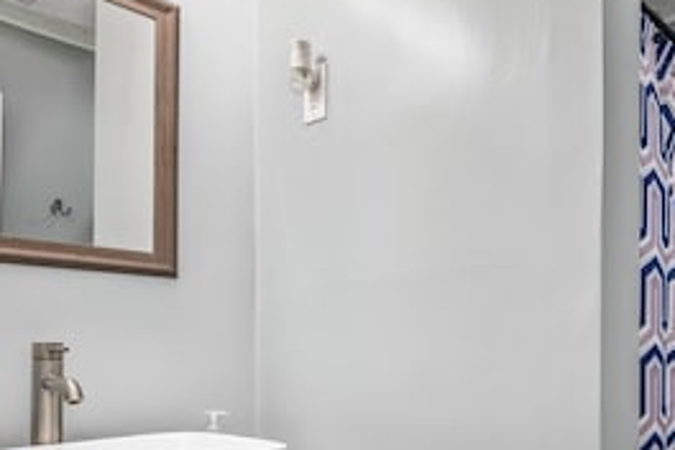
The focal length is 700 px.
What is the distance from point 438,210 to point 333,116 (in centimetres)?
39

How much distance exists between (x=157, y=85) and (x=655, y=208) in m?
1.15

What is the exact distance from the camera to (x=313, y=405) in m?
1.61

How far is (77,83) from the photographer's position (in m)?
1.65

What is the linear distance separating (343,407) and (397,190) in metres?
0.49

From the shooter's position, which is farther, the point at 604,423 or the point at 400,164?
the point at 400,164

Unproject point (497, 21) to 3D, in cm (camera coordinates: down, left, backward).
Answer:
(-37, -31, -134)

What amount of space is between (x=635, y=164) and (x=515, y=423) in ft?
1.70

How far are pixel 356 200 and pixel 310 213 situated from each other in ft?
0.52

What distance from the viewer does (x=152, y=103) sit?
173 cm

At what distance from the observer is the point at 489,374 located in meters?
1.25

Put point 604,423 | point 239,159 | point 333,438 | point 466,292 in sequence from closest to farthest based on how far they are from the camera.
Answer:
point 604,423, point 466,292, point 333,438, point 239,159

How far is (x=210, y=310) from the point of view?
1.76m

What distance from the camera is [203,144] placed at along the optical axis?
1.81 metres

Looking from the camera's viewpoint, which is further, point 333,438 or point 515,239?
point 333,438

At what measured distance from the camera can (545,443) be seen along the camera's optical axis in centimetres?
114

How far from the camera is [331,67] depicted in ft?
5.49

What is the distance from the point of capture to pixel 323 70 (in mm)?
1690

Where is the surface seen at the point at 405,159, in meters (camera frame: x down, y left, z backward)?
(-0.13, -0.15, -1.46)

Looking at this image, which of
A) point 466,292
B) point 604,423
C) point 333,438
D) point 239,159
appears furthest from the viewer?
point 239,159

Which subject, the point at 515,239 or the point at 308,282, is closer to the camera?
the point at 515,239

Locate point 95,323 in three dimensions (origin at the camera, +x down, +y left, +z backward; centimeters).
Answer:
(22, 49, -160)

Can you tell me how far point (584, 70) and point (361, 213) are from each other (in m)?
0.57
